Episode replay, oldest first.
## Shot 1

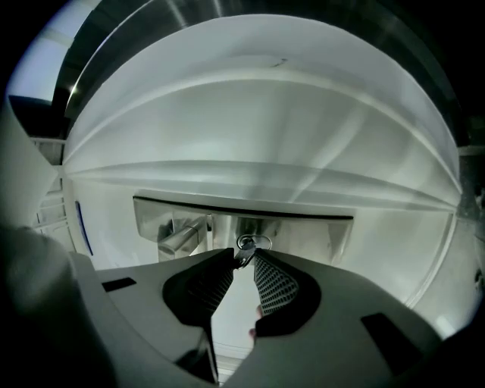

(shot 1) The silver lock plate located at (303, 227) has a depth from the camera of 4.6 inches.
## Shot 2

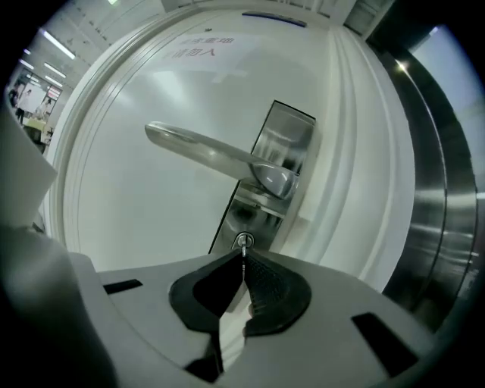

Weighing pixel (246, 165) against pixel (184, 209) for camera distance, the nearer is pixel (246, 165).
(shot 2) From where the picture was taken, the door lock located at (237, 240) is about 5.1 inches away.
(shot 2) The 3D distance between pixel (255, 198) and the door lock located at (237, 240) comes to 2.1 inches.
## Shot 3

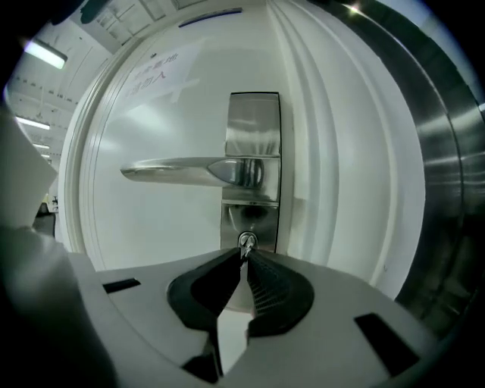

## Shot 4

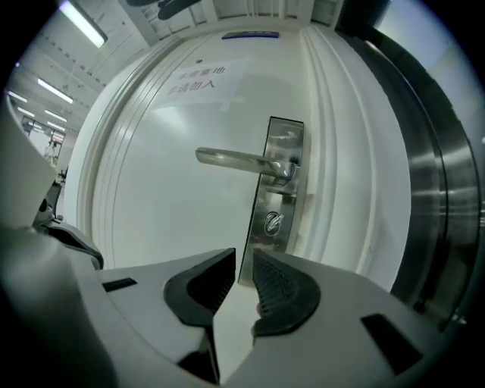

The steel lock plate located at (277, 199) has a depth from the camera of 7.2 inches.
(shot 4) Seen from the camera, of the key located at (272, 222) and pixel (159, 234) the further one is pixel (159, 234).
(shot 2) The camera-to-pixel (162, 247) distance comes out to 5.5 inches.
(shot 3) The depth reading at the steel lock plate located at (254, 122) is 5.1 inches.
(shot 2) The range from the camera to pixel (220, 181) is 5.6 inches.
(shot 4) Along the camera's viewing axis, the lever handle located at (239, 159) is 5.5 inches out.
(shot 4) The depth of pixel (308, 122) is 7.7 inches.
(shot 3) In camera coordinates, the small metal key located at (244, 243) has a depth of 5.0 inches.
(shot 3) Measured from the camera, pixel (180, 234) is 5.9 inches away.
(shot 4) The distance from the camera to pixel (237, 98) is 9.0 inches.
